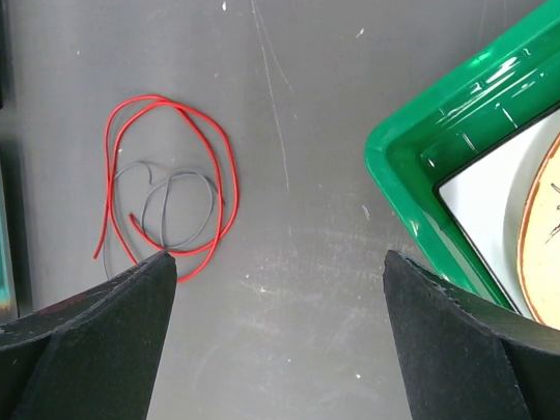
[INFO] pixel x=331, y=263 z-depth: 29.5 centimetres
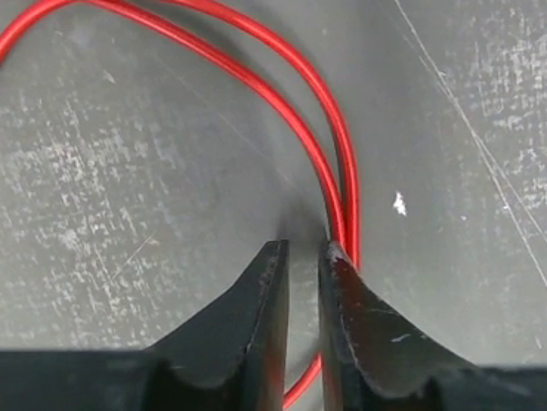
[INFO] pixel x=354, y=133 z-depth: 14.1 centimetres
